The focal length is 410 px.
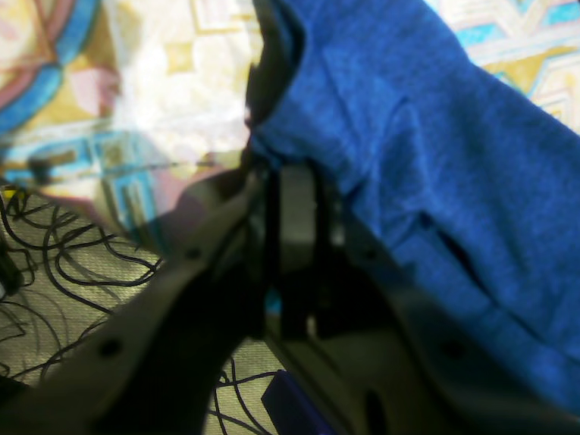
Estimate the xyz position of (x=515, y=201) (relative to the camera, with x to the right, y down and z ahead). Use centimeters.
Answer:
(7.9, -0.5, 14.4)

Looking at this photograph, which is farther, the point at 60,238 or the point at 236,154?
the point at 60,238

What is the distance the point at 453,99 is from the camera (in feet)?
0.420

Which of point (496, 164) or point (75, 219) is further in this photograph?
point (75, 219)

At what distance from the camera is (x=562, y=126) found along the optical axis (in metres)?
0.146

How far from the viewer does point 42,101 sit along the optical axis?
0.312 feet

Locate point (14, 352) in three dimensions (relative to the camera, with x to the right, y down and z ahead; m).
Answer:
(-0.506, 0.249, 0.755)

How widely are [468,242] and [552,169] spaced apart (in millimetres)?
43

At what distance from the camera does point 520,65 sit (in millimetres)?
149

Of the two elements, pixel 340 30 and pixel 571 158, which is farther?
pixel 571 158

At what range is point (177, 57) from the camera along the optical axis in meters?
0.105

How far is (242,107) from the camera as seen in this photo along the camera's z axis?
0.111 metres

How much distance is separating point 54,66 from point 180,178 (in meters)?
0.038

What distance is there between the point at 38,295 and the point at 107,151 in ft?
2.555

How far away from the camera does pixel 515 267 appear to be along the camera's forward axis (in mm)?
148

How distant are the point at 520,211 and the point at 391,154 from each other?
0.058m

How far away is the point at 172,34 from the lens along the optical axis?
4.06 inches
